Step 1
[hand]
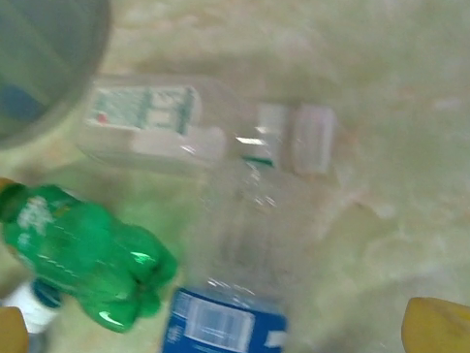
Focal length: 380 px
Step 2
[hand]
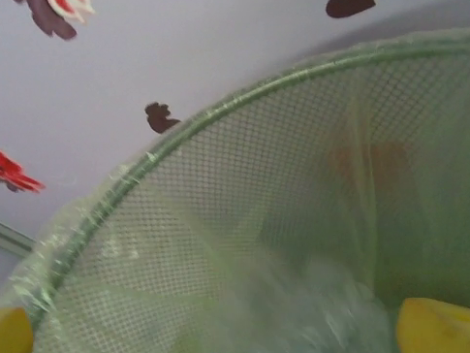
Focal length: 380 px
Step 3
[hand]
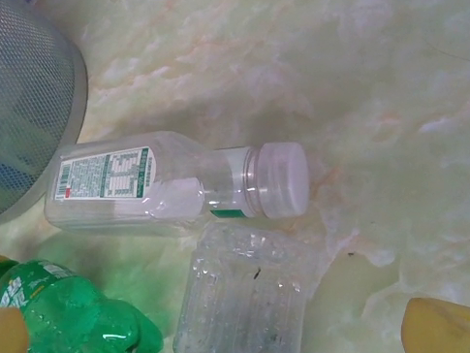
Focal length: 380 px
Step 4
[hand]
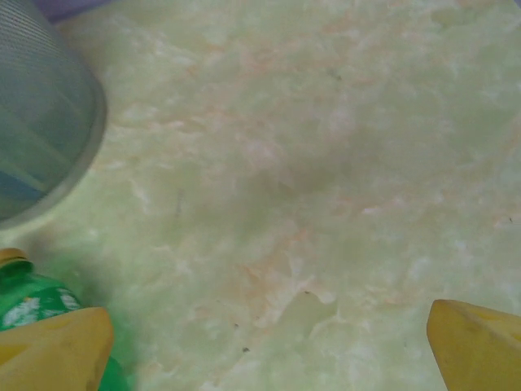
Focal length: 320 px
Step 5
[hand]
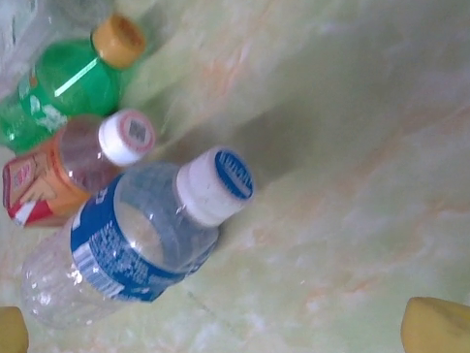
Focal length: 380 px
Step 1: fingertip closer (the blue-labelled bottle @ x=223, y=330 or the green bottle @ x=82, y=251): blue-labelled bottle
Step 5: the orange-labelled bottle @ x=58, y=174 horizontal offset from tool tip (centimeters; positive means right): -9.1
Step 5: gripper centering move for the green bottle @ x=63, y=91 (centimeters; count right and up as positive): (-9.6, 1.7)
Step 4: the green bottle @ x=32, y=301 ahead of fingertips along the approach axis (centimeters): 9.8
